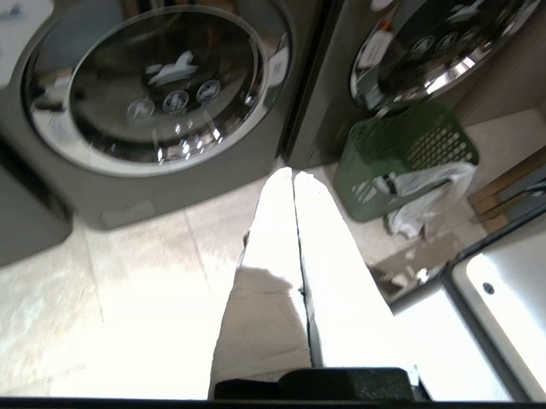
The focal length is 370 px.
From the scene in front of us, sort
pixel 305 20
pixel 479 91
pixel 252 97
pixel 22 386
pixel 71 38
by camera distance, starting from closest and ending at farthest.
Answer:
pixel 71 38
pixel 305 20
pixel 252 97
pixel 22 386
pixel 479 91

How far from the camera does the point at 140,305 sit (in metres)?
1.19

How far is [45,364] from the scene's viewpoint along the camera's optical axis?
108.1 cm

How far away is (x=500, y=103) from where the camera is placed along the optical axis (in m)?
1.55

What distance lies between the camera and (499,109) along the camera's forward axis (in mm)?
1607

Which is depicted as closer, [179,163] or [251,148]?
[179,163]

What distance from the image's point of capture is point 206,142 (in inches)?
39.35

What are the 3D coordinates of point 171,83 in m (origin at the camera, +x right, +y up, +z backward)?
(-0.215, 0.253, -0.769)

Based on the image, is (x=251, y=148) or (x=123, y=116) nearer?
(x=123, y=116)

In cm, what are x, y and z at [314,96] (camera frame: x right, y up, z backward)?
(11.2, 30.3, -104.3)

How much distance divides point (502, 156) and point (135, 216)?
1.53 meters

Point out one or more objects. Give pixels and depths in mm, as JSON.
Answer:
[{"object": "green laundry basket", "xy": [400, 162], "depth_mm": 1528}]

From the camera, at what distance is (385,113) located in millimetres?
1214

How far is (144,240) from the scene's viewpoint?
4.108 feet

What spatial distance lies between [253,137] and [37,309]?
2.851ft

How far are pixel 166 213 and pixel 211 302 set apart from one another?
345 millimetres

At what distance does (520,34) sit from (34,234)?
5.446 feet

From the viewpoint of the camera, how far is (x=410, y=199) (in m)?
1.22
